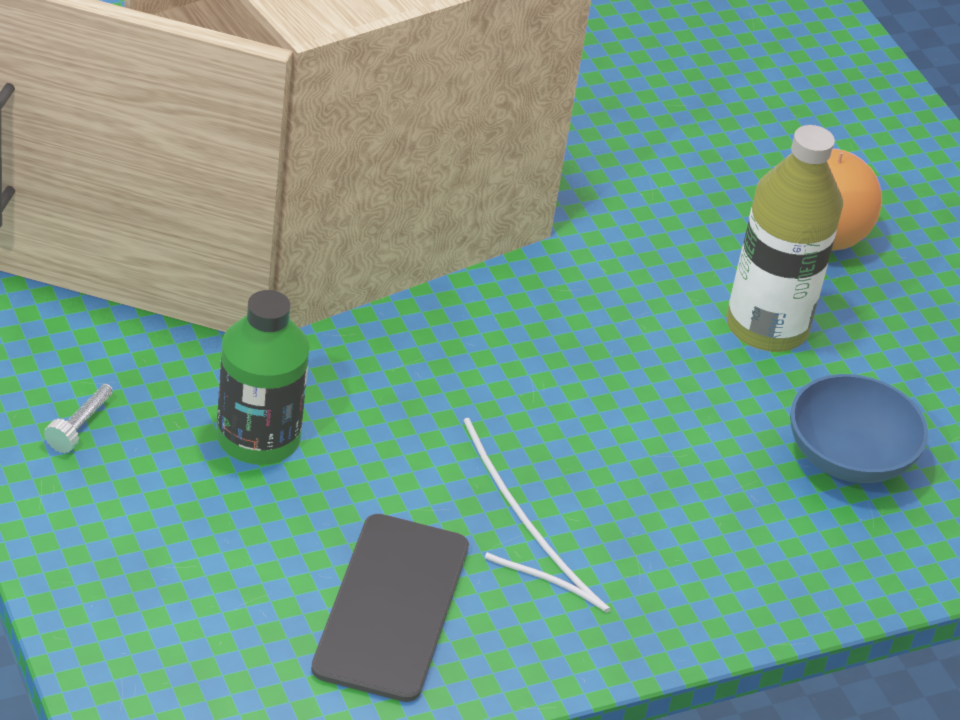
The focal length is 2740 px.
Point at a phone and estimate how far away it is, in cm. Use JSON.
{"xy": [390, 608], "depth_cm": 189.6}
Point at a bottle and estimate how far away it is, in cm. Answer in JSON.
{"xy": [787, 246], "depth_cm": 207.1}
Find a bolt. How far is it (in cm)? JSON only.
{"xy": [66, 430], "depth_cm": 196.5}
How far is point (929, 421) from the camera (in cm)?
210.7
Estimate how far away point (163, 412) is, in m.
2.02
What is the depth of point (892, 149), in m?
2.35
